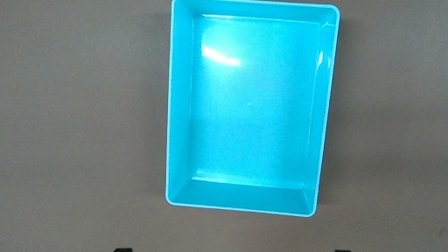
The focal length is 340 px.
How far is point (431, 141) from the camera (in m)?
0.612
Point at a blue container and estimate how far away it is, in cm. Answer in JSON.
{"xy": [253, 60], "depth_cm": 59.6}
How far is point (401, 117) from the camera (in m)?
0.605
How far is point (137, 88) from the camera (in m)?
0.614
